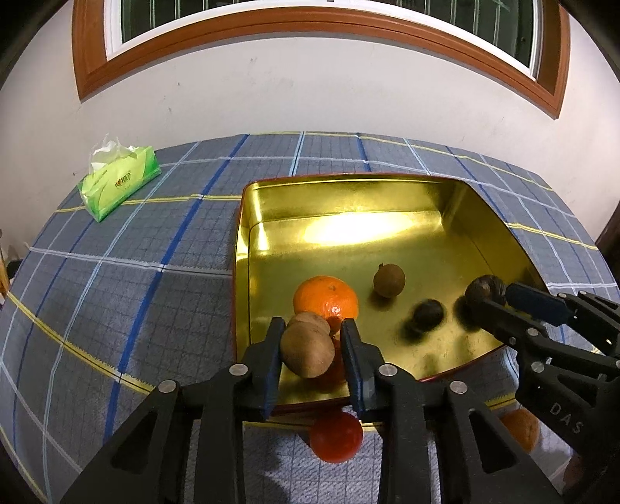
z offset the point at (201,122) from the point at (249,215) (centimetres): 27.3
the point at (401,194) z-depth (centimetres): 23.1
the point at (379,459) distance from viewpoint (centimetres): 10.4
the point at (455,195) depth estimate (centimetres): 23.1
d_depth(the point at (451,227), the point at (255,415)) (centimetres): 17.7
